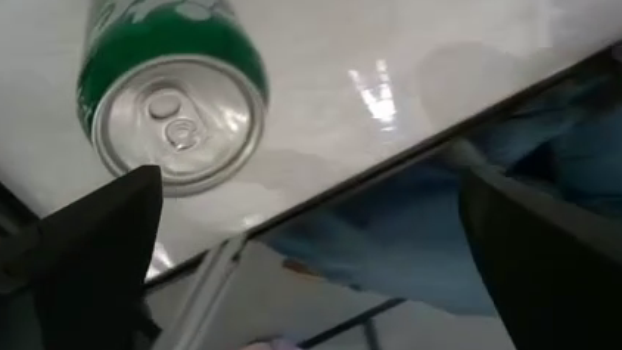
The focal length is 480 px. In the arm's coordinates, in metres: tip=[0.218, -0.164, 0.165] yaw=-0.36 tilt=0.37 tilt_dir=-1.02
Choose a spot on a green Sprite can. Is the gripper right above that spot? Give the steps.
Green Sprite can: pixel (173, 90)
Going straight down, the gripper lands at: (230, 72)
Gap right in the image ≈ -0.019 m
Gap up in the image ≈ -0.004 m
Image right, in the arm's axes = (cos(yaw), sin(yaw)) = (cos(-0.36), sin(-0.36)) = (0.936, -0.352)
Image up, in the arm's axes = (-sin(yaw), cos(yaw)) = (0.352, 0.936)
Move = gap right × image right + gap up × image up = -0.019 × (0.936, -0.352) + (-0.004) × (0.352, 0.936) = (-0.019, 0.003) m
Target = tip + move = (0.218, -0.164) + (-0.019, 0.003) = (0.199, -0.161) m
Length of the move = √((-0.019)² + 0.003²) = 0.019 m
Lined up (within 0.02 m)? 0.019 < 0.02, so yes
